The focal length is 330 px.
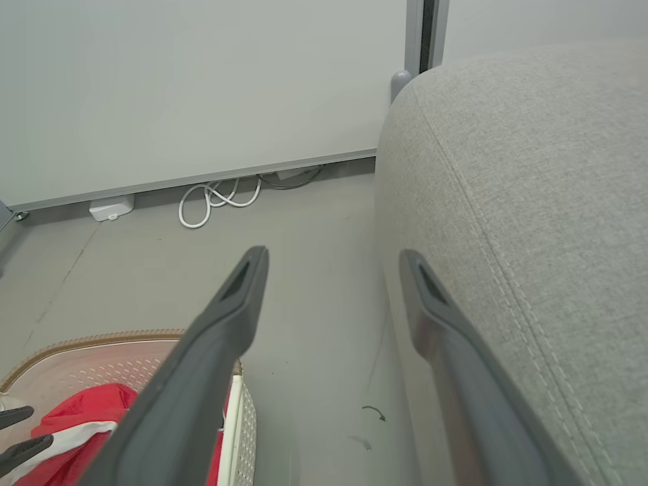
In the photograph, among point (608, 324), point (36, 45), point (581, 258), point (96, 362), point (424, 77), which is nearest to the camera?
point (608, 324)

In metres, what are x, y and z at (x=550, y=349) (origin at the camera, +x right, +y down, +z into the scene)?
(0.101, 0.048, 0.141)

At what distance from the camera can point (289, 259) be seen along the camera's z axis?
2.135 ft

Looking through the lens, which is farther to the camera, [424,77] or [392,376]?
[392,376]

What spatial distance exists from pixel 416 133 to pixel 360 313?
12.96 inches

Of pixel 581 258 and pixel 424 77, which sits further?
pixel 424 77

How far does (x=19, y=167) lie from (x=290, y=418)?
30.32 inches

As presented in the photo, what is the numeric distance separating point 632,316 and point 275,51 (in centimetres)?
62.5

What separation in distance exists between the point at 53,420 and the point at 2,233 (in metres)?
0.738

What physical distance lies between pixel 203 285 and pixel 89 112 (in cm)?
39.9

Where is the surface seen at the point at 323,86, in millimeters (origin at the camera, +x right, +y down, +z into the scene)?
(-2, -303, 631)

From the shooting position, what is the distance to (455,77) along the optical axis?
32.4cm

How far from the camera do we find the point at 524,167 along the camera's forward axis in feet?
0.675

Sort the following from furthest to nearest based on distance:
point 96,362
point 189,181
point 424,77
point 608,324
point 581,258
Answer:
1. point 189,181
2. point 96,362
3. point 424,77
4. point 581,258
5. point 608,324

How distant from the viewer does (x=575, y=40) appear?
1.927 ft

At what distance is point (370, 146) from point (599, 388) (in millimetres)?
669

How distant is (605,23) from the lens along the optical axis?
56.9cm

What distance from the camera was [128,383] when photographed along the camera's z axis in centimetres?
44.7

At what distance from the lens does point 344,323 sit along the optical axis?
539 mm

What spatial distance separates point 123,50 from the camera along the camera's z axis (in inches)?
22.13

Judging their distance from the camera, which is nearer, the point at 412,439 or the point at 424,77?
the point at 424,77

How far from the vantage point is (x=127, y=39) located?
55.0cm

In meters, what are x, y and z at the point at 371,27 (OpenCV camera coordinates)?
(0.082, -0.378, 0.565)
